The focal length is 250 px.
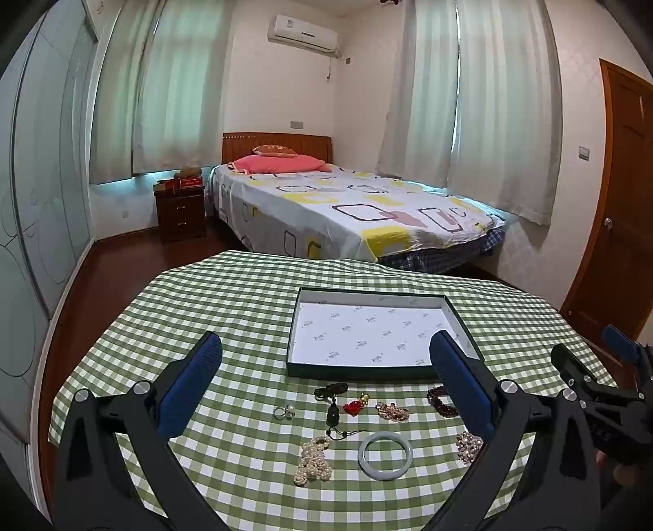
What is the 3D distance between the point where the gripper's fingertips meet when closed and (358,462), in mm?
230

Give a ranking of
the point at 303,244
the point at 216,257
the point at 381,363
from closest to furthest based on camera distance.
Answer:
the point at 381,363, the point at 216,257, the point at 303,244

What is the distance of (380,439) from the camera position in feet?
0.856

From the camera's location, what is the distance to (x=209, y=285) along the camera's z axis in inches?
21.85

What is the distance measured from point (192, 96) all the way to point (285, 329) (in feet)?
7.950

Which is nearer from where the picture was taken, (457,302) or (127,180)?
(457,302)

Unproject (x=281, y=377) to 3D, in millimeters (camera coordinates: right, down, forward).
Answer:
(-68, 172, 349)

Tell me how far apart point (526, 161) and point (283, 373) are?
187.7 cm

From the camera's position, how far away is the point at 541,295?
1345 millimetres

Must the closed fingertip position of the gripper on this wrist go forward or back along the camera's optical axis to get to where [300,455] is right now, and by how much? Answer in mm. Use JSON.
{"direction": "forward", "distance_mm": 106}

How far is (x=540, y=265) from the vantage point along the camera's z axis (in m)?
1.333

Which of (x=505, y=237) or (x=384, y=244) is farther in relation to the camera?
(x=505, y=237)

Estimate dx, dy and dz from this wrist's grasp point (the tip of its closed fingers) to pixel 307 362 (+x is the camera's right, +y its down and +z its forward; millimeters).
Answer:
(-31, 123, 250)

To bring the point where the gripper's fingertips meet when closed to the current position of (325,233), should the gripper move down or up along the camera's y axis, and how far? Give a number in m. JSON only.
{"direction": "up", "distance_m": 0.138}

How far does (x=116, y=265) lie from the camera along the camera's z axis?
1.488m

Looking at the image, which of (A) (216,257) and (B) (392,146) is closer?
(A) (216,257)

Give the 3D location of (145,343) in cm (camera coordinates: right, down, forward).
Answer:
(-33.2, 14.6, 35.7)

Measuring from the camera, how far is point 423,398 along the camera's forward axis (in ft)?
1.056

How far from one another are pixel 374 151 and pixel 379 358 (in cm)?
246.9

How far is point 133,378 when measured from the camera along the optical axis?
281 millimetres

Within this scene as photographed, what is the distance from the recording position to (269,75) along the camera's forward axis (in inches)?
84.39

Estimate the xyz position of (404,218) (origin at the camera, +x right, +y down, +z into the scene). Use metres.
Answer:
(0.322, -0.185, 0.999)

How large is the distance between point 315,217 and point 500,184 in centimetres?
141.9

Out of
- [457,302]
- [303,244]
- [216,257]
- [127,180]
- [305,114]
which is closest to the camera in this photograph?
[457,302]

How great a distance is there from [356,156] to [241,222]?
169.9 cm

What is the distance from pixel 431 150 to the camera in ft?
5.945

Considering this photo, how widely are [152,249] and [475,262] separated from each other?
106.46 inches
